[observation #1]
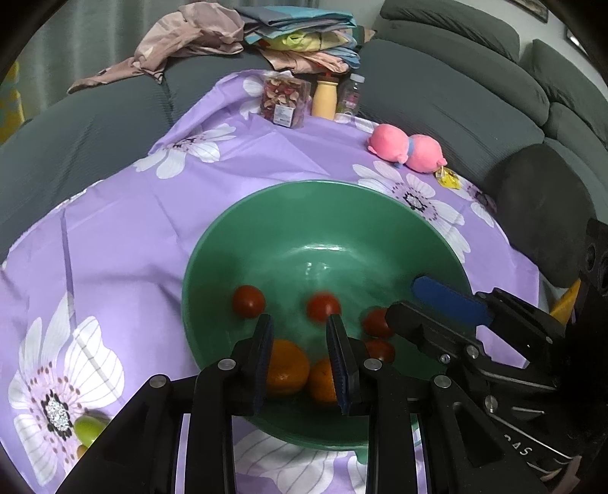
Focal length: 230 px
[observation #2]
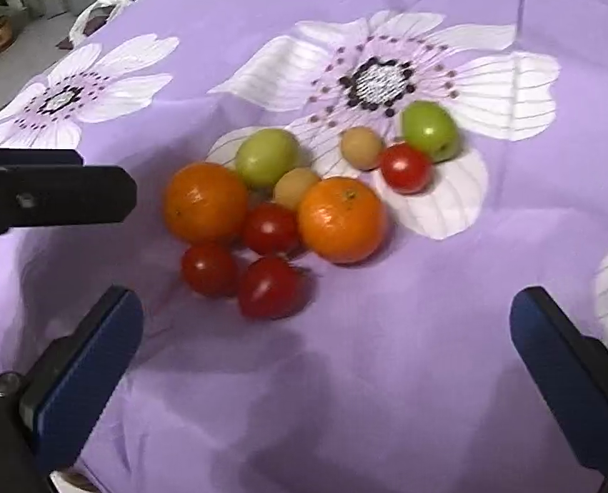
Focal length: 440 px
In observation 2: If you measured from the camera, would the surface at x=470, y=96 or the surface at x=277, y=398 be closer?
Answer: the surface at x=277, y=398
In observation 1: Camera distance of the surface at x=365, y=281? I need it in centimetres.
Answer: 23.2 cm
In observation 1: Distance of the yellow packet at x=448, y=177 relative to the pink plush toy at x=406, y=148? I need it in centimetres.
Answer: 15.3 cm
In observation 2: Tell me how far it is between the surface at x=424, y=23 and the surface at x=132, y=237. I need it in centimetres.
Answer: 27.7 cm
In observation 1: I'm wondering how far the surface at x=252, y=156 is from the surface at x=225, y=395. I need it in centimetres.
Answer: 37.1 cm
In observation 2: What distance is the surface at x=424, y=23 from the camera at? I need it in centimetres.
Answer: 31.7 cm
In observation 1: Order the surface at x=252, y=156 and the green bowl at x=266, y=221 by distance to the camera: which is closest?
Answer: the green bowl at x=266, y=221
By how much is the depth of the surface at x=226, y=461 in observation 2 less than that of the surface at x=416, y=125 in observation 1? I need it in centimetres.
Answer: 35.3 cm
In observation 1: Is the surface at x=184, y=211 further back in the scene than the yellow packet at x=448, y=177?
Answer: no
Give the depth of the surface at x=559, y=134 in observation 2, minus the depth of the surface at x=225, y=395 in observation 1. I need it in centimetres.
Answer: 16.1 cm
